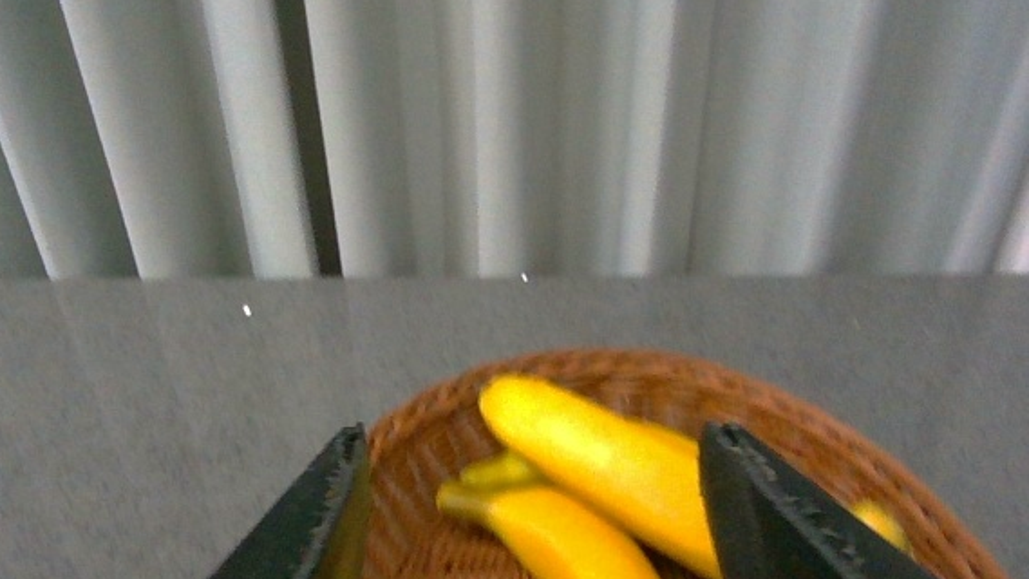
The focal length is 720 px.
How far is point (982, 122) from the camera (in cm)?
52.5
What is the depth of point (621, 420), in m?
0.313
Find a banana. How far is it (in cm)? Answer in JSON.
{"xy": [633, 469], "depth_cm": 29.4}
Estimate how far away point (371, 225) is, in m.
0.580
